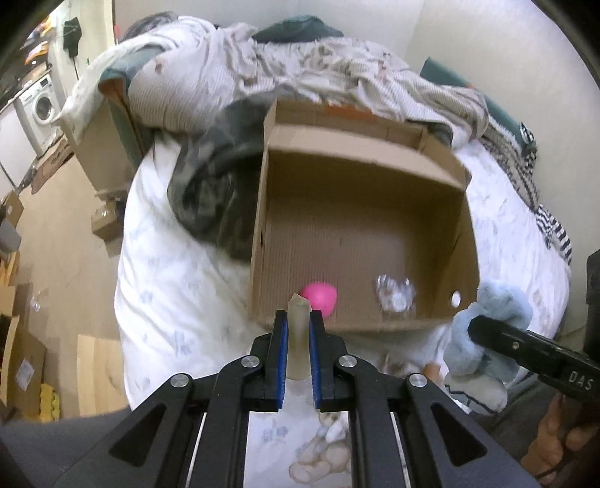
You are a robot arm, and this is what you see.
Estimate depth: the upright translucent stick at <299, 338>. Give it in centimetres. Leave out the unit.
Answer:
12.2
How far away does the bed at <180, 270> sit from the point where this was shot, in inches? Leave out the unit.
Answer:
11.3
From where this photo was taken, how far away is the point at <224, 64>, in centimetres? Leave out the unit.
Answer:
43.9
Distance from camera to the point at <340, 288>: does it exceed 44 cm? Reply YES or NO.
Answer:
NO
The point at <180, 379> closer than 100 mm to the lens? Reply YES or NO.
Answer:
YES
